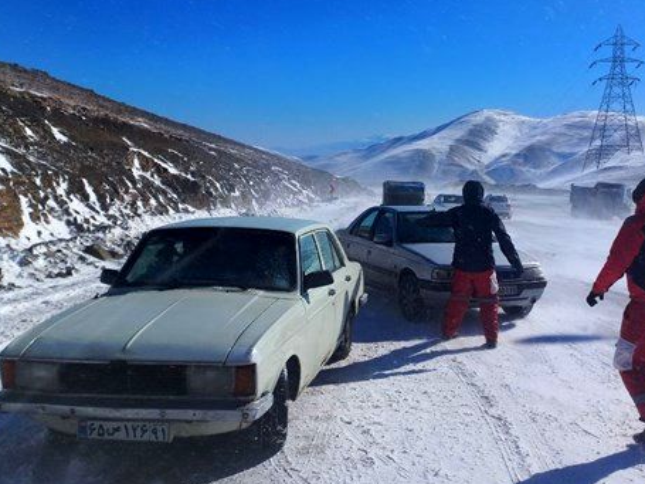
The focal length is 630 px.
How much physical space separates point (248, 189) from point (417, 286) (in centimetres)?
2387

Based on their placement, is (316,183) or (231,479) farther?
(316,183)

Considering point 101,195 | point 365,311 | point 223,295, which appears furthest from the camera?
point 101,195

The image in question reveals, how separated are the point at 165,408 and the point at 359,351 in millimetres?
3321

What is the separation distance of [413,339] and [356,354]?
0.89 meters

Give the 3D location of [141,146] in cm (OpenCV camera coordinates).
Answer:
(-678, -360, 2474)

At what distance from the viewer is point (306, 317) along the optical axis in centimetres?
467

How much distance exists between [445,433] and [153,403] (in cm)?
207

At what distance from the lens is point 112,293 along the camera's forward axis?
497 cm

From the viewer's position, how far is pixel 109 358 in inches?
148

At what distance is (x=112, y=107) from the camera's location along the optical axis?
36.5 metres

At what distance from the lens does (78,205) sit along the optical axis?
15923 millimetres

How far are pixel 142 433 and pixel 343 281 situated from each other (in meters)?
2.80

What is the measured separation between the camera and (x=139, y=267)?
17.2 feet

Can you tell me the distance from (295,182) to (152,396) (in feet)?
135

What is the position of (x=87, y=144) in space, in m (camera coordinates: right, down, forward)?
(-7.26, -3.06, 20.61)

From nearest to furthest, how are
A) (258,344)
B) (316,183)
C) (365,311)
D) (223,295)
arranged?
(258,344)
(223,295)
(365,311)
(316,183)

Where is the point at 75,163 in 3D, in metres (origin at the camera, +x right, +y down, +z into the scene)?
(-6.66, -2.14, 18.09)

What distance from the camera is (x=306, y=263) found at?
5227 millimetres

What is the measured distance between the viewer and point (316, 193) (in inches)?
1922

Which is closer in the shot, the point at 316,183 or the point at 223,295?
the point at 223,295

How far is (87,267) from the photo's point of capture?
12.1 m

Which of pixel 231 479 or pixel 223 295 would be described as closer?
pixel 231 479
